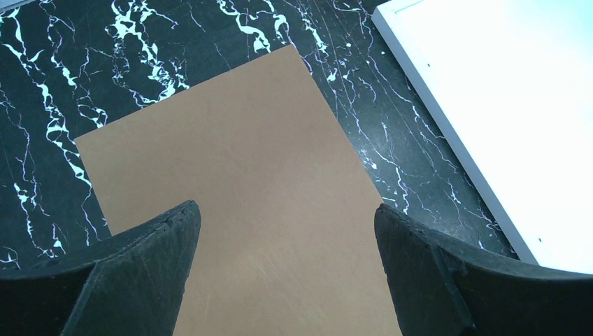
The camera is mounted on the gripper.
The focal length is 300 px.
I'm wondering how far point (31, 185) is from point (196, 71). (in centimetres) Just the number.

23.9

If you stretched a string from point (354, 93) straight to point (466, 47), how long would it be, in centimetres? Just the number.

16.1

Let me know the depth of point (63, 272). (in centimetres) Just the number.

6.2

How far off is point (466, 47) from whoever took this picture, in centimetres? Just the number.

39.9

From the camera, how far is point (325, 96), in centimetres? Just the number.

39.7

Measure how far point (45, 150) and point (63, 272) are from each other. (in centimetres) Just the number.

39.5

